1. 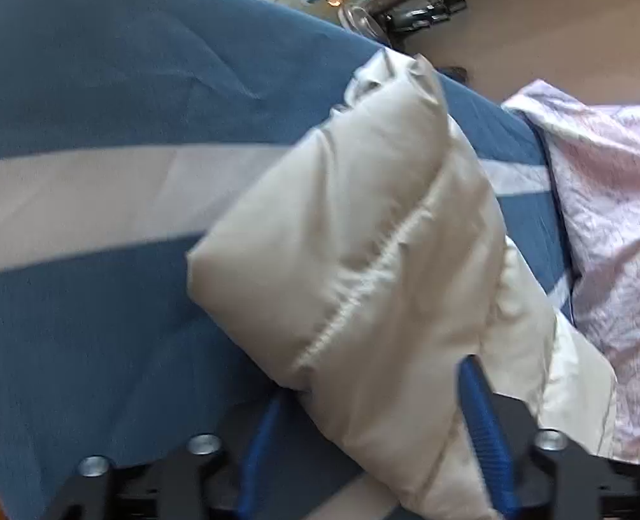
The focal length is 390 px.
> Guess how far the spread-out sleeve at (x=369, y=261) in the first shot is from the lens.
It's about 10.5 cm away.
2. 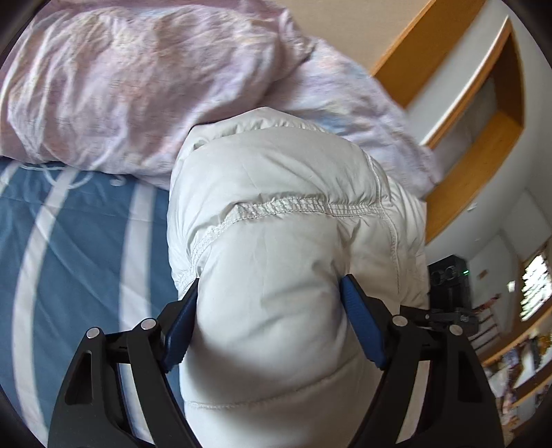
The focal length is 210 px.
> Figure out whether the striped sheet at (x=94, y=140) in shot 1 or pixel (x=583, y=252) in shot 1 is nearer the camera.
Pretty sure it's the striped sheet at (x=94, y=140) in shot 1.
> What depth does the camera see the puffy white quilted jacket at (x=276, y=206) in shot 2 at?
I'd estimate 12.7 cm.
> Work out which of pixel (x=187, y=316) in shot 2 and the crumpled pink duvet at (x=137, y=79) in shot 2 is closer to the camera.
Pixel (x=187, y=316) in shot 2 is closer.
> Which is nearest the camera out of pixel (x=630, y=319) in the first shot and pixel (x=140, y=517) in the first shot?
I'd say pixel (x=140, y=517) in the first shot.
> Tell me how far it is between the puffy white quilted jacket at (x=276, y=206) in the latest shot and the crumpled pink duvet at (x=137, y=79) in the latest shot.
roughly 23.2 cm
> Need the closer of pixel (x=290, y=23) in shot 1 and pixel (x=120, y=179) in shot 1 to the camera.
That's pixel (x=120, y=179) in shot 1.
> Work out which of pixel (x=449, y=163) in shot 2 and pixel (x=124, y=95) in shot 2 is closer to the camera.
Pixel (x=124, y=95) in shot 2 is closest.
